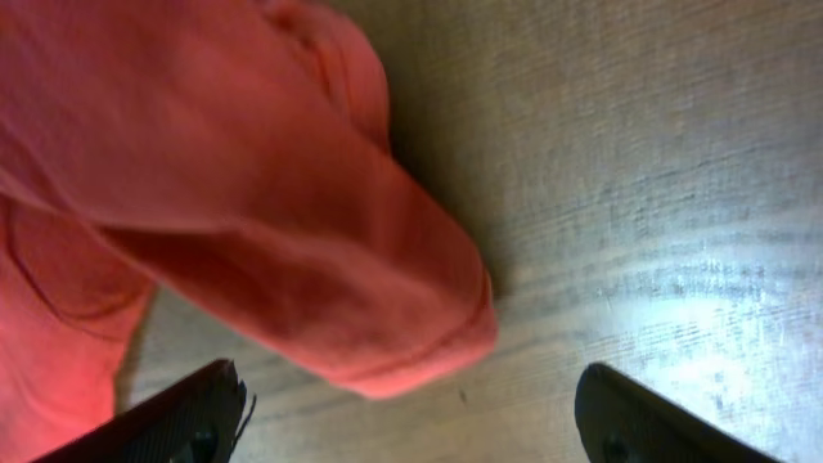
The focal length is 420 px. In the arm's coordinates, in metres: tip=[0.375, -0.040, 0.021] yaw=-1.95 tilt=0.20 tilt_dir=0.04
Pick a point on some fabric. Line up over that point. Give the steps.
Fabric: pixel (201, 175)
Going straight down, the gripper lands at: (412, 349)
Offset right in the image ≈ -0.044 m
Offset up in the image ≈ 0.046 m
Image right, in the arm's axes = (cos(yaw), sin(yaw)) = (cos(-1.95), sin(-1.95)) = (-0.370, -0.929)
Image up, in the arm's axes = (-sin(yaw), cos(yaw)) = (0.929, -0.370)
Move = offset right × image right + offset up × image up = -0.044 × (-0.370, -0.929) + 0.046 × (0.929, -0.370) = (0.059, 0.024) m
New position = tip + move = (0.375, -0.040) + (0.059, 0.024) = (0.434, -0.016) m
Distance to move = √(0.059² + 0.024²) = 0.064 m
Lined up before the move (within 0.02 m)? 0.064 ≥ 0.02, so no
